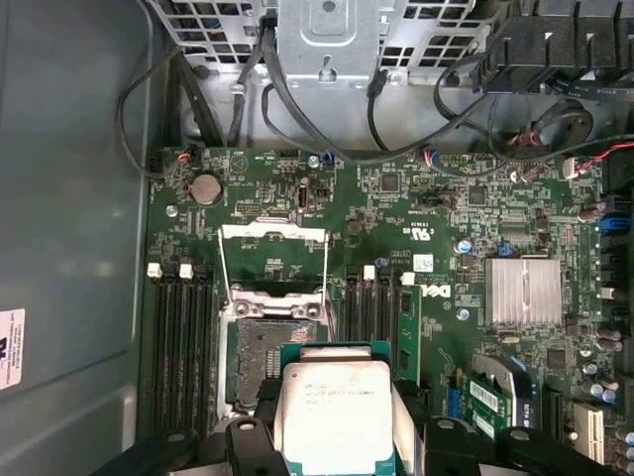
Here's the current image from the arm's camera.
required jaw opening for the finned heat sink (m)	0.045
distance camera to the green motherboard (m)	0.262
range to the cpu cover (m)	0.261
